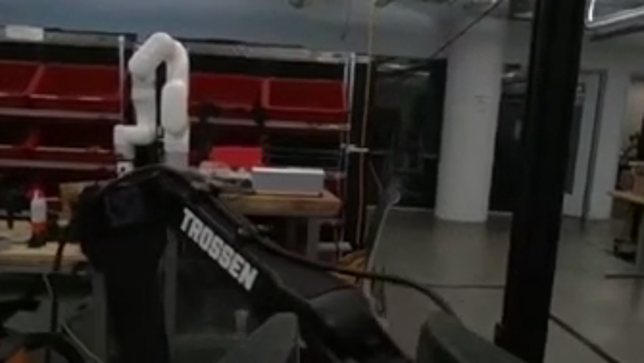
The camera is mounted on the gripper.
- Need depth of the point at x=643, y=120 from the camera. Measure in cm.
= 553
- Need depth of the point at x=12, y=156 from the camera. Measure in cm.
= 358
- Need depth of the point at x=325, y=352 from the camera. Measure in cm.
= 44
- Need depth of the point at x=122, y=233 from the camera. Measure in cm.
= 56
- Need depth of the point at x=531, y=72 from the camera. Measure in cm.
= 58
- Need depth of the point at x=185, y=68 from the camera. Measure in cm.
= 250
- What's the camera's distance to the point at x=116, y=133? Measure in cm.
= 250
